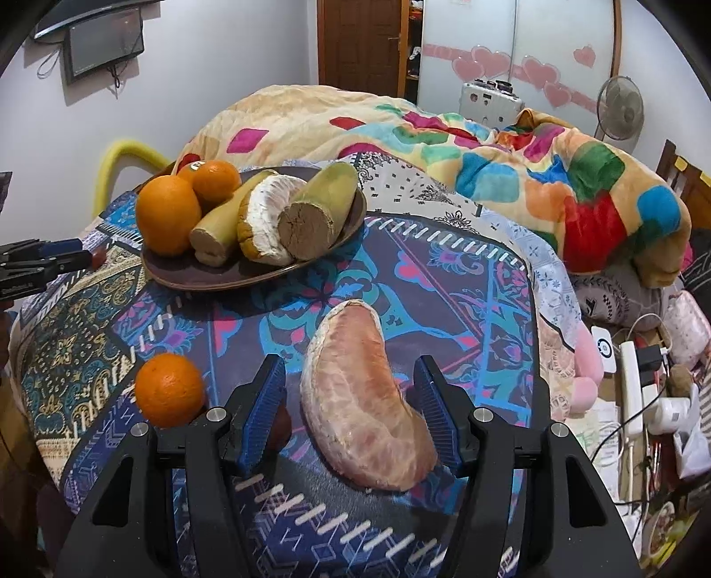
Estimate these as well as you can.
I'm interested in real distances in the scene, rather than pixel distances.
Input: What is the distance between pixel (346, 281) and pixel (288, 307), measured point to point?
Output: Approximately 42 mm.
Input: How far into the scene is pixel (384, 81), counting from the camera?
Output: I'd estimate 1888 mm.
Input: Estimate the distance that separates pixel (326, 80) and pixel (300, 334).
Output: 2832 mm
